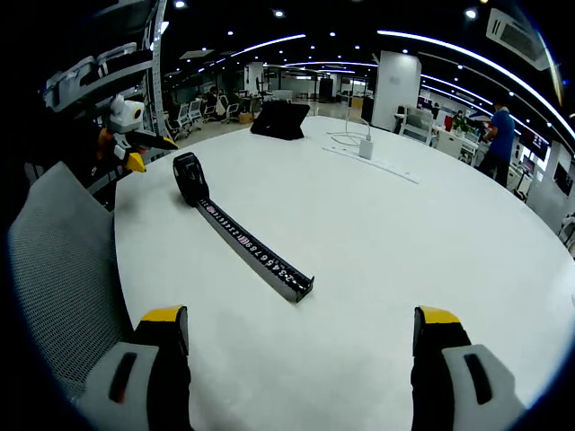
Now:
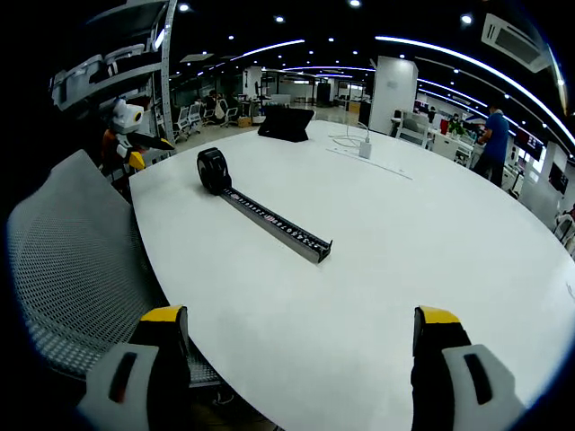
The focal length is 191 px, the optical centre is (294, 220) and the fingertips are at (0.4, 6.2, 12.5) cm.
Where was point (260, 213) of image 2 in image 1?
[235, 230]
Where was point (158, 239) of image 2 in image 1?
[132, 253]
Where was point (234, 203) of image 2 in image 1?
[209, 217]
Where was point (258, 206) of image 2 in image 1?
[232, 224]
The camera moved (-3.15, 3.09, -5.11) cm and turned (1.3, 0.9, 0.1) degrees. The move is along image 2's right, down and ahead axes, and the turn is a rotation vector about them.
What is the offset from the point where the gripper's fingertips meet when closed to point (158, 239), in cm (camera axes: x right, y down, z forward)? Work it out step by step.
In image 1: (132, 253)
Lens distortion: too large to triangulate
Depth by eye ≈ 25.7 cm
Right of the camera ≈ -22.6 cm
Down from the camera ≈ 3.0 cm
Offset = (right, down, depth) − fingertips = (-22.6, 3.0, 25.7) − (0.4, 6.2, 12.5) = (-23.0, -3.2, 13.2) cm
Is that point where the fingertips would close? no
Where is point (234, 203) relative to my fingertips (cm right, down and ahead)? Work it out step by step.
In image 1: (209, 217)
Lens distortion: too large to triangulate
Depth by eye ≈ 32.7 cm
Right of the camera ≈ -10.7 cm
Down from the camera ≈ -3.1 cm
Offset = (right, down, depth) − fingertips = (-10.7, -3.1, 32.7) − (0.4, 6.2, 12.5) = (-11.1, -9.3, 20.2) cm
Is that point where the fingertips would close? no
